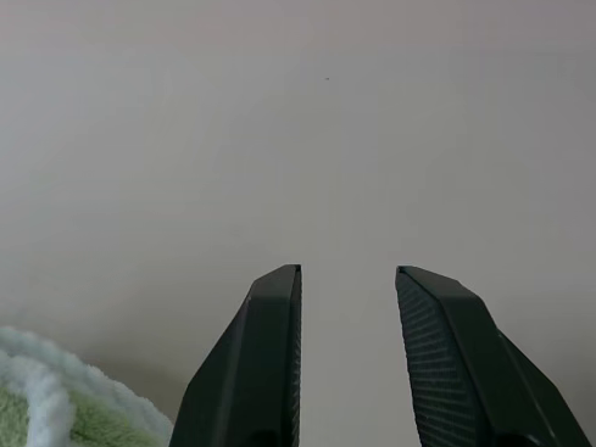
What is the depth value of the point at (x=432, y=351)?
The camera is 7.5 centimeters from the point at (x=432, y=351).
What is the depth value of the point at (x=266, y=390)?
The camera is 6.0 centimeters from the point at (x=266, y=390).
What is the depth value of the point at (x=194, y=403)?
The camera is 6.3 centimeters from the point at (x=194, y=403).
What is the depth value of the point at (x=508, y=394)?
The camera is 6.1 centimeters from the point at (x=508, y=394).
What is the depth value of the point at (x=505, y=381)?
The camera is 6.2 centimeters from the point at (x=505, y=381).
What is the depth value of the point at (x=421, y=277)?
The camera is 8.7 centimeters from the point at (x=421, y=277).
